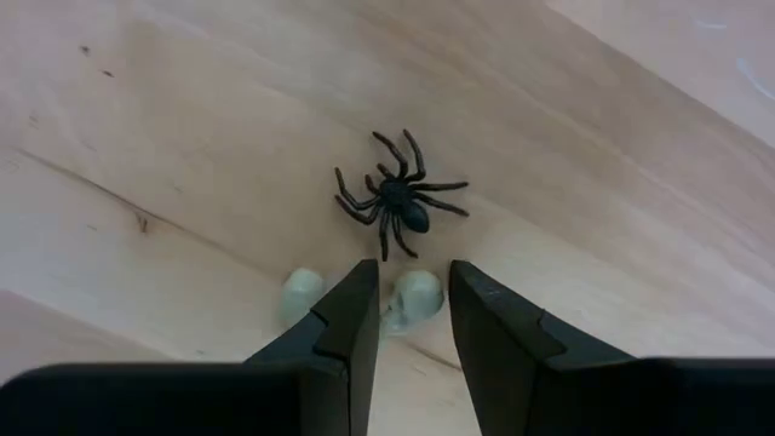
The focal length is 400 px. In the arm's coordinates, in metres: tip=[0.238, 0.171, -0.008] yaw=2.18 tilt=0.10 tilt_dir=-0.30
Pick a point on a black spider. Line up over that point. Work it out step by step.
Black spider: at (401, 199)
Going straight down, the gripper lands at: (423, 281)
Gap right in the image ~ -0.006 m
Gap up in the image ~ 0.026 m
Image right, in the arm's axes = (cos(yaw), sin(yaw)) = (cos(2.18), sin(2.18)) = (-0.572, 0.820)
Image up, in the arm's axes = (-sin(yaw), cos(yaw)) = (-0.820, -0.572)
Move = gap right * image right + gap up * image up = -0.006 * (-0.572, 0.820) + 0.026 * (-0.820, -0.572) = (-0.018, -0.020) m
Target = tip + move = (0.238, 0.171) + (-0.018, -0.020) = (0.220, 0.151) m
Length of the move = sqrt((-0.018)**2 + (-0.020)**2) = 0.027 m
Lined up already (within 0.02 m)? 0.027 >= 0.02, so no
